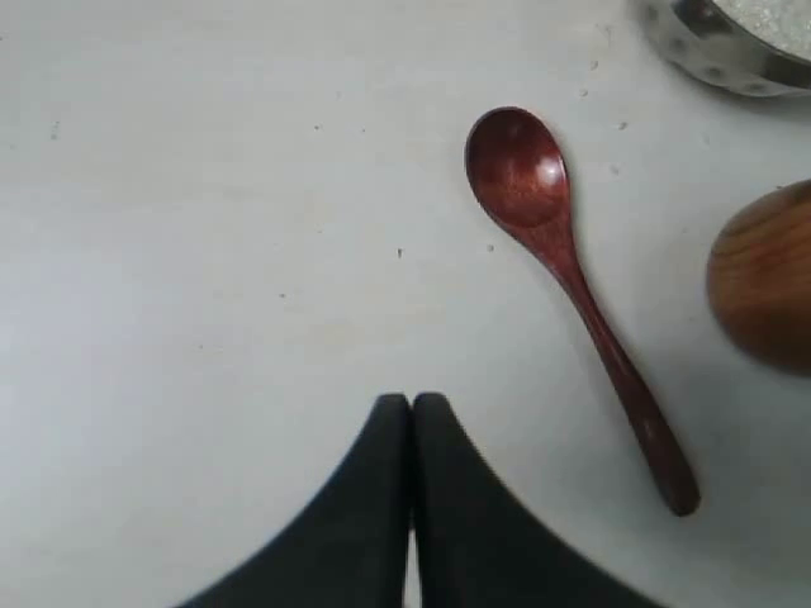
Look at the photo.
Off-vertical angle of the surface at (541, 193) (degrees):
83 deg
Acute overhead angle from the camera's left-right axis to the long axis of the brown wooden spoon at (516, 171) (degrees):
58 deg
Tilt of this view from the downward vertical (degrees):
11 deg
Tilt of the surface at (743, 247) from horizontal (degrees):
82 deg
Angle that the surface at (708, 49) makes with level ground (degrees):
81 deg
